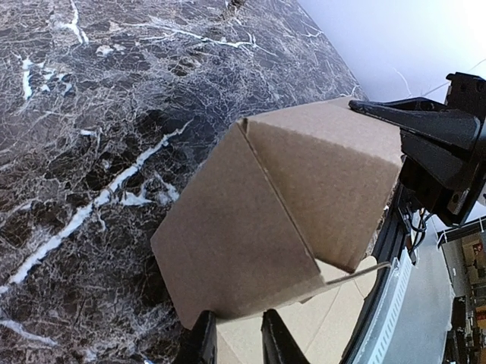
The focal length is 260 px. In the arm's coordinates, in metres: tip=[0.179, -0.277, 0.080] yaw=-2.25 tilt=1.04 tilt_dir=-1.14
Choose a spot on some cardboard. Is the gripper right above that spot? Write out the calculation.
Cardboard: at (292, 189)
Where the gripper would land: (242, 321)
Offset right in the image ≈ -0.011 m, after correcting for the viewing angle (in raw pixels, the point is right of the landing spot)
Offset up in the image ≈ 0.040 m
Image right, in the arm's axes = (cos(yaw), sin(yaw)) = (cos(-2.25), sin(-2.25)) = (-0.628, -0.778)
Image up, in the arm's axes = (-sin(yaw), cos(yaw)) = (0.778, -0.628)
Move = offset right × image right + offset up × image up = -0.011 × (-0.628, -0.778) + 0.040 × (0.778, -0.628) = (0.038, -0.017) m
New position = tip + move = (0.179, -0.277) + (0.038, -0.017) = (0.217, -0.294) m
Distance to move = √(0.038² + (-0.017)²) = 0.042 m
Lined up (within 0.02 m)? 0.042 ≥ 0.02, so no
